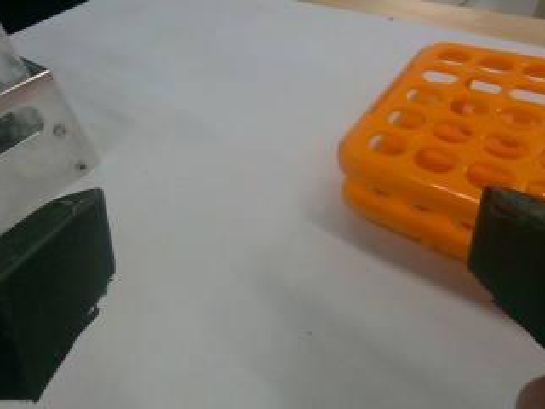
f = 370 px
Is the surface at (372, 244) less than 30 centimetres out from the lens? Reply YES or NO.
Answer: YES.
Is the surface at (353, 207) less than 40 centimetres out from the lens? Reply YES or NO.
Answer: YES.
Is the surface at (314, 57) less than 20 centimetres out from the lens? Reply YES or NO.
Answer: NO.
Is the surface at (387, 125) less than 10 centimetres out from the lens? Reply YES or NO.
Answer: NO.
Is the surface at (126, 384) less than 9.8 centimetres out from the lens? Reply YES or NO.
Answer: NO.
